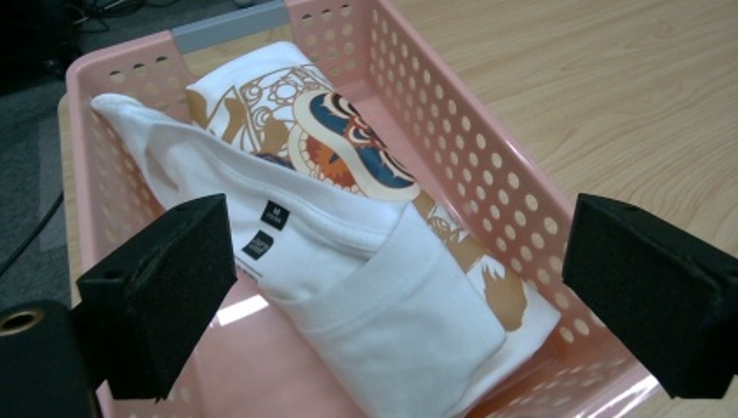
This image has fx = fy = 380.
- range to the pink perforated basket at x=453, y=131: 236 mm
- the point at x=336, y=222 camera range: 198 mm
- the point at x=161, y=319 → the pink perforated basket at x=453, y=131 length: 203 mm
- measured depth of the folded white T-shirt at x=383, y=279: 181 mm
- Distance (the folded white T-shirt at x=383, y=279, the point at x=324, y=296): 31 mm
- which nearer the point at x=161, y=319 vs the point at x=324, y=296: the point at x=161, y=319
